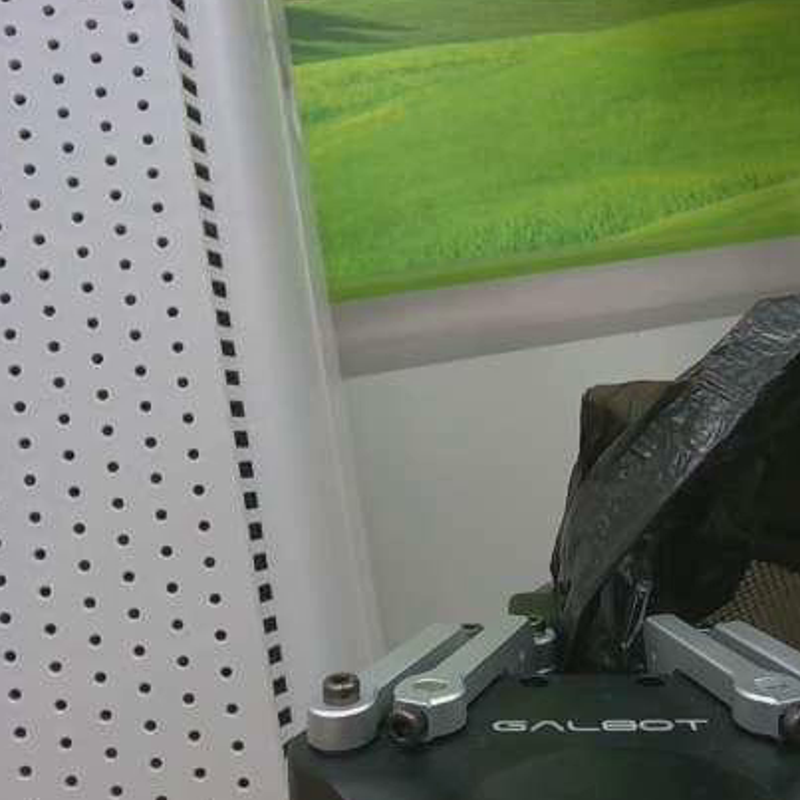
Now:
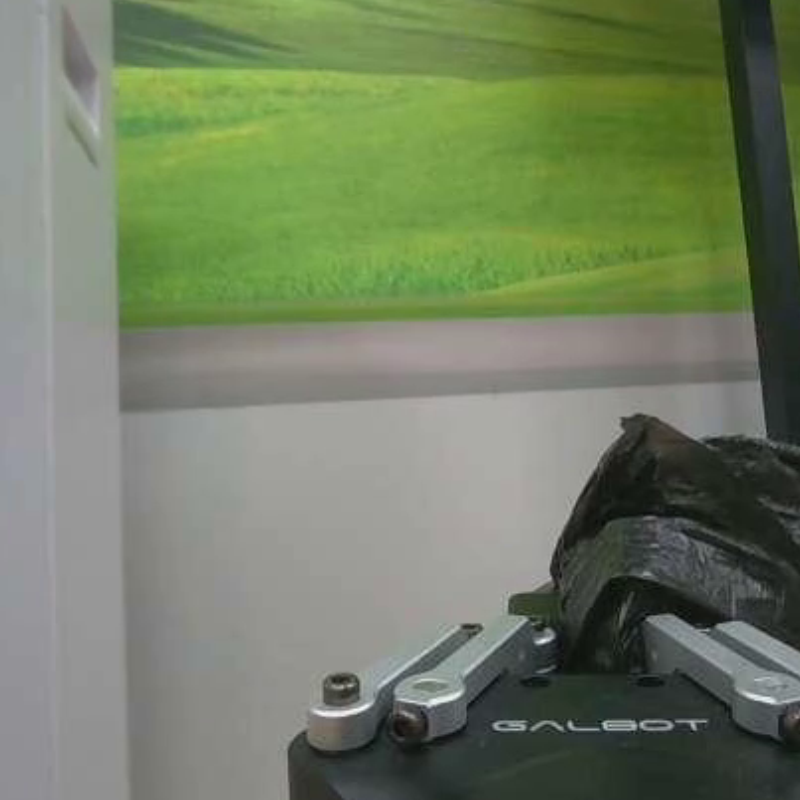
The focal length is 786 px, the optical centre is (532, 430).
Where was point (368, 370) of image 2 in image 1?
[517, 322]
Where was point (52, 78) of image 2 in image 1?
[281, 94]
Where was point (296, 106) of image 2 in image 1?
[423, 82]
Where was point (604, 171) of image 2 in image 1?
[718, 103]
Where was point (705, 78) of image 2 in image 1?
out of view
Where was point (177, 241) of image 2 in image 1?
[334, 223]
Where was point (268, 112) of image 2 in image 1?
[398, 91]
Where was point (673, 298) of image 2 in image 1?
[798, 220]
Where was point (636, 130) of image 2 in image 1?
[744, 57]
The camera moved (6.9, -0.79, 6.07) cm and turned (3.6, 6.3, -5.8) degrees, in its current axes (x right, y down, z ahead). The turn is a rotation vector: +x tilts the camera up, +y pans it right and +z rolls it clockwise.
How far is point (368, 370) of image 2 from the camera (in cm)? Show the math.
Same point in image 1: (517, 322)
Lens distortion: small
Corrected for the turn = (517, 322) rotated by (-3.6, -6.3, 5.8) degrees = (439, 366)
Disparity in x = 439 - 368 = 71 px
Pixels from centre = 439 - 532 = -93 px
Depth = (focal length · move right - pixels from centre · move ahead) / disparity = (786 · 6.9 - (-93) · 6.07) / 71 = (5423.4 - (-564.51)) / 71 = 5987.91 / 71 = 84.3 cm
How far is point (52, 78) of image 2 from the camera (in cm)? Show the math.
Same point in image 1: (281, 94)
Lens distortion: small
Corrected for the turn = (281, 94) rotated by (-3.6, -6.3, 5.8) degrees = (224, 111)
Disparity in x = 224 - 52 = 172 px
Pixels from centre = 224 - 532 = -308 px
Depth = (focal length · move right - pixels from centre · move ahead) / disparity = (786 · 6.9 - (-308) · 6.07) / 172 = (5423.4 - (-1869.56)) / 172 = 7292.96 / 172 = 42.4 cm
